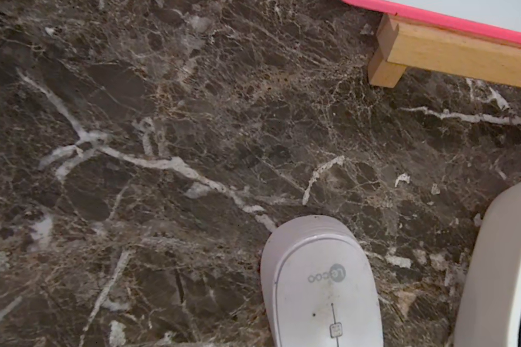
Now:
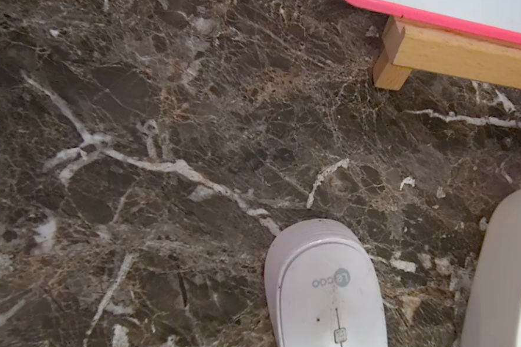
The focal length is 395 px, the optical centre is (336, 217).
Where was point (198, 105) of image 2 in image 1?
[194, 103]
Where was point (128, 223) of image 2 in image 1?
[125, 219]
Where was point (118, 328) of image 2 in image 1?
[115, 324]
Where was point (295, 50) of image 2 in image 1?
[291, 48]
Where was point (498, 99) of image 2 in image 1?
[492, 97]
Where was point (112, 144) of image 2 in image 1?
[108, 141]
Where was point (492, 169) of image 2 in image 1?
[486, 165]
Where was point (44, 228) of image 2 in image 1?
[40, 225]
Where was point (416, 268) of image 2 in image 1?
[411, 264]
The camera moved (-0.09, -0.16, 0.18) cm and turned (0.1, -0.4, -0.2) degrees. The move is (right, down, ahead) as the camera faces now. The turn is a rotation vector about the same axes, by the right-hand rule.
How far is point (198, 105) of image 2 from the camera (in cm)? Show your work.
Same point in image 1: (194, 103)
Lens distortion: small, but non-square pixels can throw off triangulation
Depth ~ 22.4 cm
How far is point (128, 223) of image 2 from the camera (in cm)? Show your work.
Same point in image 1: (125, 219)
Lens distortion: small
With the camera's turn undone = (125, 219) rotated by (-0.1, 0.4, 0.2) degrees = (129, 219)
Shift in y = 219 - 223 = -4 px, too small to triangulate
Depth ~ 20.2 cm
